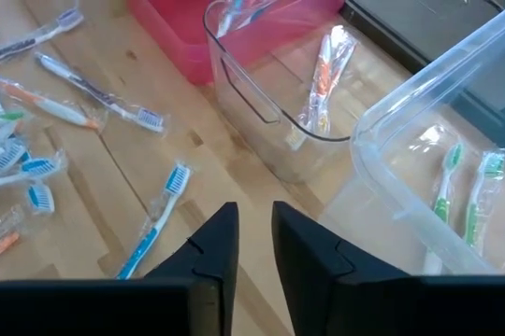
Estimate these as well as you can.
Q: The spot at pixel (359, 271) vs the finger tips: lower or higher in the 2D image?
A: lower
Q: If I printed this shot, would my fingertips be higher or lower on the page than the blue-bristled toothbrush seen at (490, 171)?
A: lower
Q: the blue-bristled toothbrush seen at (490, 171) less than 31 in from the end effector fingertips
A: yes
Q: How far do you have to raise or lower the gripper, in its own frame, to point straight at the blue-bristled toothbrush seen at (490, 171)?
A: down 2.4 in
